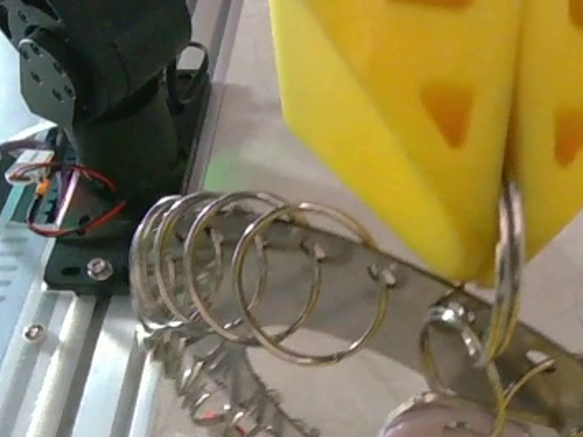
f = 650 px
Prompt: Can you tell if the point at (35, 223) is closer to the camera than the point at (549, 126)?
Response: no

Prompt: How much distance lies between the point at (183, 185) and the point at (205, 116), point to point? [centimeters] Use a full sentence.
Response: In the real scene, the point at (183, 185) and the point at (205, 116) are separated by 7.4 cm, point to point.

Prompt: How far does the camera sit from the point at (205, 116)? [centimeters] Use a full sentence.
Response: From the lens, the point at (205, 116) is about 48.6 cm away.

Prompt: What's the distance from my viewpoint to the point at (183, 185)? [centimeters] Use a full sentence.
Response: The distance between the lens and the point at (183, 185) is 43.4 cm.

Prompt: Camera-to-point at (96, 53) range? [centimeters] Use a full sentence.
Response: The depth at the point at (96, 53) is 33.2 cm.

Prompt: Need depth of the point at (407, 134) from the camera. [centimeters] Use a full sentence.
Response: The camera is separated from the point at (407, 134) by 6.2 cm.

